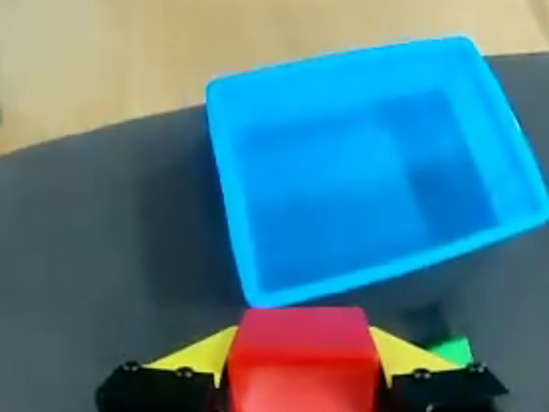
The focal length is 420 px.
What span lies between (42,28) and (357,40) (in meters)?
1.23

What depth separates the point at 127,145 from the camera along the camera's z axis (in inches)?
14.60

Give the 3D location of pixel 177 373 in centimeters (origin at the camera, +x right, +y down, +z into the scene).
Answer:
(-2.3, 4.0, 9.1)

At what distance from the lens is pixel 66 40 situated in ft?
4.40

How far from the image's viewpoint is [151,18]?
4.391ft

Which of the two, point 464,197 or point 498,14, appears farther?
point 498,14

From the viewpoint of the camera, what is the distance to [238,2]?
4.390 ft

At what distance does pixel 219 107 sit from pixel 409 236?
0.588ft

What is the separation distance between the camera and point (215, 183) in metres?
0.35

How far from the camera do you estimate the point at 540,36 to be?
4.195ft

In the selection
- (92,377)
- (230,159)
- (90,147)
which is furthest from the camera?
(90,147)

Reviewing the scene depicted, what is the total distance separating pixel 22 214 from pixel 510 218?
0.44 meters

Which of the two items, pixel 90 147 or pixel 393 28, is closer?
pixel 90 147

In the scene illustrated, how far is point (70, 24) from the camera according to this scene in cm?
136.5

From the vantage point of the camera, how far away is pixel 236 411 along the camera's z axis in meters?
0.09

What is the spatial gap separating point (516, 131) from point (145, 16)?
1399mm

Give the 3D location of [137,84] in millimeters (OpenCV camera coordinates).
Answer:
(-445, -384, 1253)

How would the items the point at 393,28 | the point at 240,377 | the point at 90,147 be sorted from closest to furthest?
the point at 240,377 < the point at 90,147 < the point at 393,28

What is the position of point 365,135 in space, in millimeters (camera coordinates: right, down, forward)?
(79, -61, 352)

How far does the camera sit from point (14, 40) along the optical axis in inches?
53.96

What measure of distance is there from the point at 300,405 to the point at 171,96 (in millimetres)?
1247

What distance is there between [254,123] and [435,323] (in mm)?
220

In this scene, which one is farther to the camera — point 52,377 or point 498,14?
point 498,14
